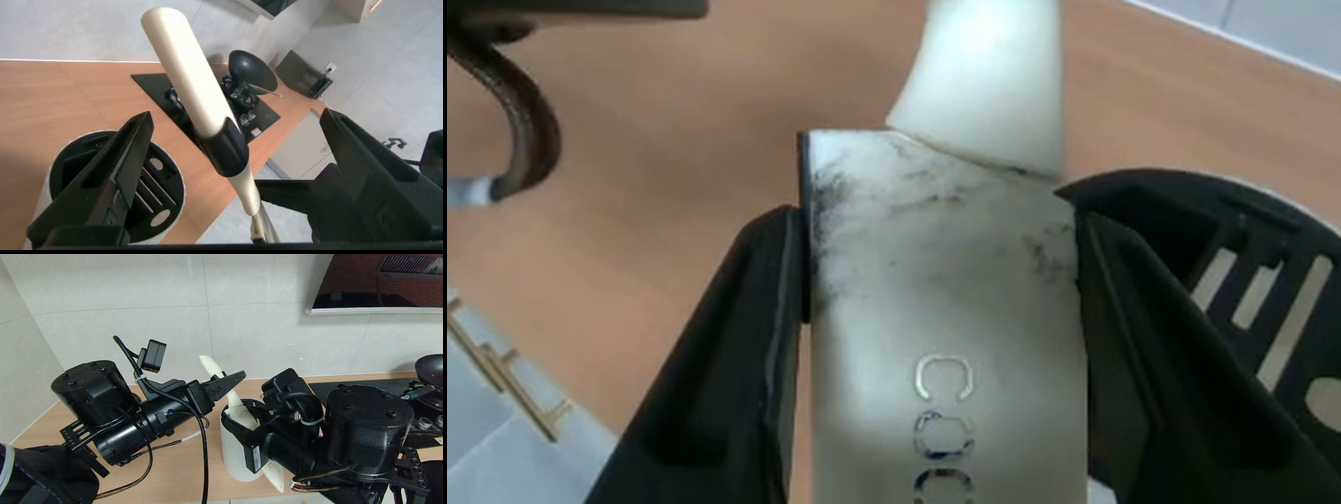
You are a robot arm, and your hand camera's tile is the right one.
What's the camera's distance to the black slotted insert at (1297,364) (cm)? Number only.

25.2

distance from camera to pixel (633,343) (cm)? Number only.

49.8

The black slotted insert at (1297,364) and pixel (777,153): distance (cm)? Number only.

45.7

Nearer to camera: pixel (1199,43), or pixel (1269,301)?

pixel (1269,301)

